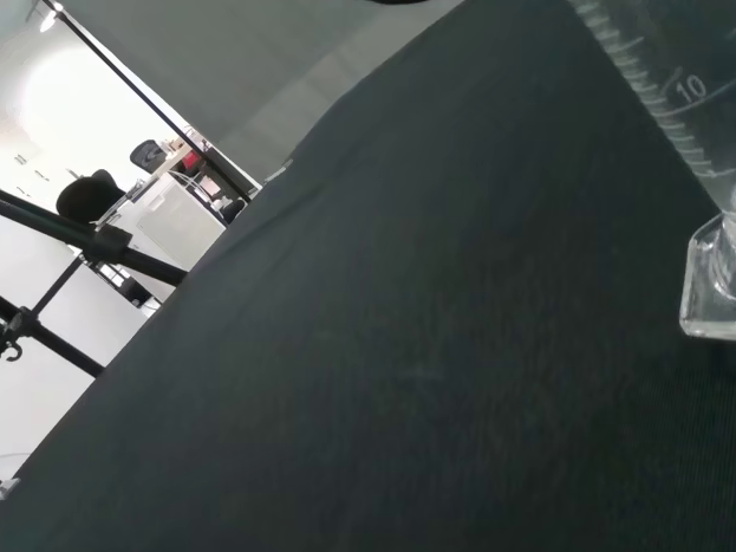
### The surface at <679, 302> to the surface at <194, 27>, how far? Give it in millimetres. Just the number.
1961

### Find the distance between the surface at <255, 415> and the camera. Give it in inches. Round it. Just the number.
12

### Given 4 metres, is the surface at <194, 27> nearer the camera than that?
yes

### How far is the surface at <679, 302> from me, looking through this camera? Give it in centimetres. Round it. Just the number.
17

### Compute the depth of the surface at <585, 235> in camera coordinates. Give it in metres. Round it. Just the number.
0.22

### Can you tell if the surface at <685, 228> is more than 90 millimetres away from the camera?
yes

